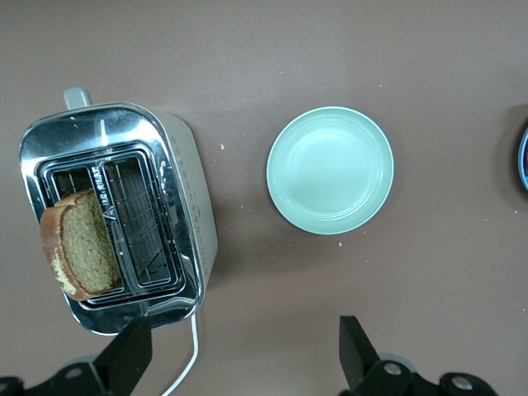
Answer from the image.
[request] Tell me how wide the mint-green plate is.
[reply] approximately 19.9 cm
[request] which one closer to camera, the mint-green plate or the toaster?
[reply] the toaster
[request] The mint-green plate near x=331, y=162 is how far from the toaster near x=133, y=153?
[reply] approximately 30.5 cm
